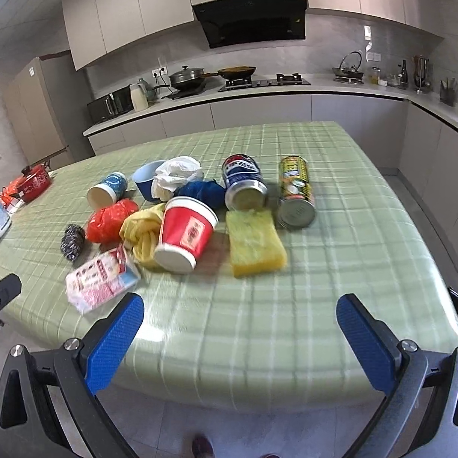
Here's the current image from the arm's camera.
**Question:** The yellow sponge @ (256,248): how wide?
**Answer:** 5.8 cm

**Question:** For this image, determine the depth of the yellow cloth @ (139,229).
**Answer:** 30.4 cm

